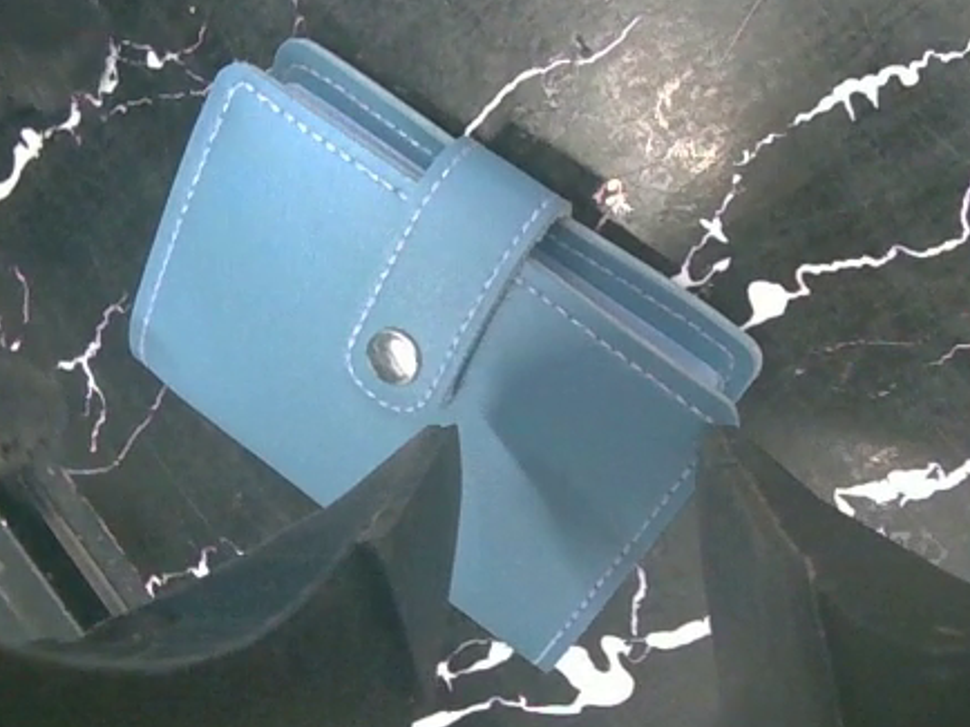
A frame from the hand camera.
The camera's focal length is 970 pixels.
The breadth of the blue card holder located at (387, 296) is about 10.2 cm.
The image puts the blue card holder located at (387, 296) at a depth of 16.1 cm.
